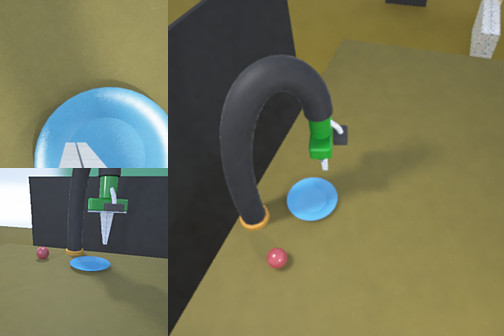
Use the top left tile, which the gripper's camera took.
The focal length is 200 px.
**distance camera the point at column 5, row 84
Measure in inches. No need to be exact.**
Somewhere near 9 in.

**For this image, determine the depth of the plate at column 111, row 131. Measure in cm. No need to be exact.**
I'd say 24 cm.

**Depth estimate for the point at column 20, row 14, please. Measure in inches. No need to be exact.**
Approximately 9 in.

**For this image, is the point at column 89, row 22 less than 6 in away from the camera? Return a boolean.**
false

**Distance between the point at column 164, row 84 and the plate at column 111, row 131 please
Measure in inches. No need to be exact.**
I get 3 in.

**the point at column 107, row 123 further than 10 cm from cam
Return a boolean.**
true

